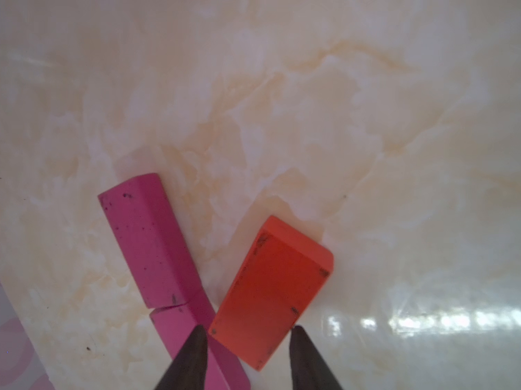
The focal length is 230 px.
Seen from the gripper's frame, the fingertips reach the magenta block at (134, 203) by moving 2.0 inches to the left, 1.6 inches up and 1.3 inches forward.
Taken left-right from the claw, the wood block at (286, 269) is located 0.5 inches to the right.
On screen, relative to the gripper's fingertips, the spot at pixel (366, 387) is lower.
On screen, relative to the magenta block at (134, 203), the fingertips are lower.
